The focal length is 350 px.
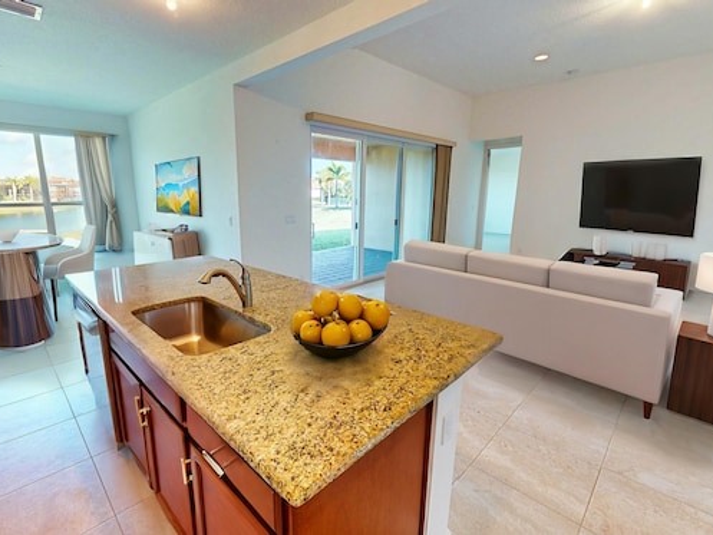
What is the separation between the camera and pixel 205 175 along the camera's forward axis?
3930mm

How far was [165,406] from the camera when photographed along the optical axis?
1.13 m

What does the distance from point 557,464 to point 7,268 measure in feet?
13.7

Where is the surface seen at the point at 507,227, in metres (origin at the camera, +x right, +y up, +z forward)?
(3.33, 0.91, 8.37)

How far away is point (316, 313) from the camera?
1038 mm

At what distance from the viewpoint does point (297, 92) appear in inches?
150

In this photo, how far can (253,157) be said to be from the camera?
358cm

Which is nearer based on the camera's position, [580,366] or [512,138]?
[580,366]

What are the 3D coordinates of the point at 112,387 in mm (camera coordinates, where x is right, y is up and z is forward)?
(-1200, -590, 1616)

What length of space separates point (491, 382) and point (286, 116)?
323 cm

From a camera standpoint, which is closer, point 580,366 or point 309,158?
point 580,366

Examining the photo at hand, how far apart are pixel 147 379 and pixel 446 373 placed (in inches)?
40.9

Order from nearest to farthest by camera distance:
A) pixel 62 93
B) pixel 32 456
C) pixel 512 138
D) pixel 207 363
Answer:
1. pixel 207 363
2. pixel 32 456
3. pixel 62 93
4. pixel 512 138

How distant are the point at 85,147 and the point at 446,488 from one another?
619 cm

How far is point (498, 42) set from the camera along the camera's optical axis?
3.98 meters

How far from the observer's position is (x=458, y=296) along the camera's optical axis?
9.59ft

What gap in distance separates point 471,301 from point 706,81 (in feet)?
14.2

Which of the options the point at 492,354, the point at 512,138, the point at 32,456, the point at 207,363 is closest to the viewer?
the point at 207,363

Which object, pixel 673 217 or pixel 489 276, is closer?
pixel 489 276

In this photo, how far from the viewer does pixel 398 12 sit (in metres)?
2.19

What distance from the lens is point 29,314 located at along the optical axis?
283cm

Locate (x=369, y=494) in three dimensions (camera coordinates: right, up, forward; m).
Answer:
(0.03, -0.58, 0.91)

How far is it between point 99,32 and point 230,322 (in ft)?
8.94
